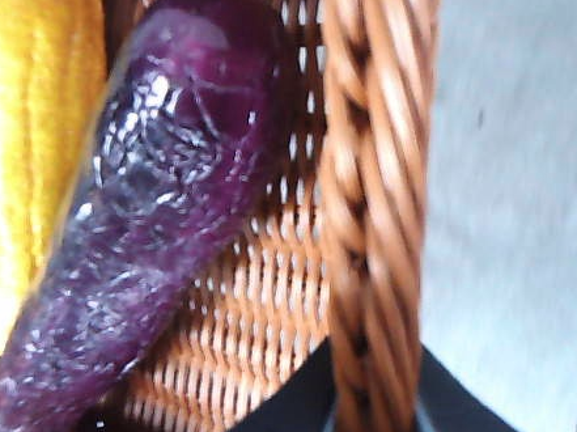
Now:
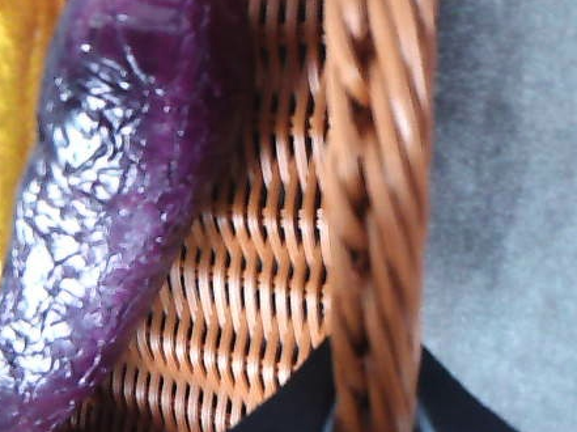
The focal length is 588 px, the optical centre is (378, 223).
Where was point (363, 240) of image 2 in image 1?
moved
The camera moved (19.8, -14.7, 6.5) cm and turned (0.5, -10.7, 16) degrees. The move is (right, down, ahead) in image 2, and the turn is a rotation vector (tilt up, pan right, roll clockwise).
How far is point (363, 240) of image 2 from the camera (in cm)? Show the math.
Same point in image 1: it moved, so can't triangulate
Depth ≈ 8.7 cm
